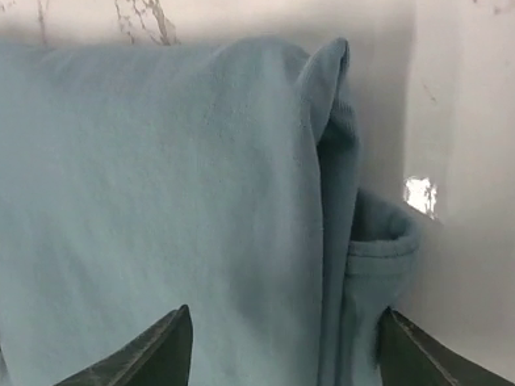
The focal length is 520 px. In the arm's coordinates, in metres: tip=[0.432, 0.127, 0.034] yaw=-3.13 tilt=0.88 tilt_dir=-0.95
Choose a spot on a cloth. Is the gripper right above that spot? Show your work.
Cloth: pixel (101, 188)
Going straight down, the gripper lands at: (283, 323)
Gap right in the image ≈ -0.074 m
Gap up in the image ≈ 0.037 m
Image right, in the arm's axes = (cos(yaw), sin(yaw)) = (cos(-3.13), sin(-3.13)) = (-1.000, -0.012)
Image up, in the arm's axes = (-sin(yaw), cos(yaw)) = (0.012, -1.000)
Move = gap right × image right + gap up × image up = -0.074 × (-1.000, -0.012) + 0.037 × (0.012, -1.000) = (0.074, -0.036) m
Target = tip + move = (0.432, 0.127) + (0.074, -0.036) = (0.506, 0.091) m
Length of the move = √(0.074² + (-0.036)²) = 0.082 m
Lined up (within 0.02 m)? 0.082 ≥ 0.02, so no
